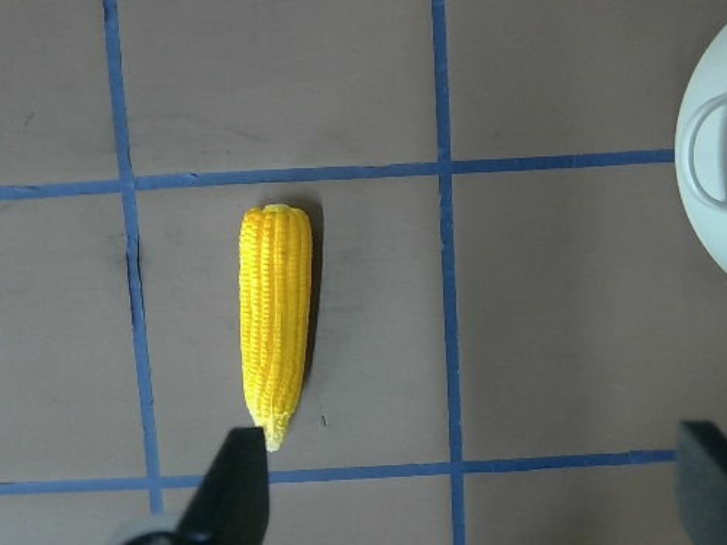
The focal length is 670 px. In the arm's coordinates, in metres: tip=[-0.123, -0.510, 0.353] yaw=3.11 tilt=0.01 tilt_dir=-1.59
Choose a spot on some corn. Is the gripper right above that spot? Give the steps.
Corn: pixel (275, 322)
Where the gripper would land: (430, 231)
Offset right in the image ≈ -0.111 m
Offset up in the image ≈ -0.059 m
Image right, in the arm's axes = (cos(yaw), sin(yaw)) = (cos(3.11), sin(3.11)) = (-1.000, 0.032)
Image up, in the arm's axes = (-sin(yaw), cos(yaw)) = (-0.032, -1.000)
Move = offset right × image right + offset up × image up = -0.111 × (-1.000, 0.032) + (-0.059) × (-0.032, -1.000) = (0.113, 0.055) m
Goal = tip + move = (-0.123, -0.510) + (0.113, 0.055) = (-0.010, -0.455) m
Length of the move = √(0.113² + 0.055²) = 0.126 m
Lined up (within 0.02 m)? 0.126 ≥ 0.02, so no
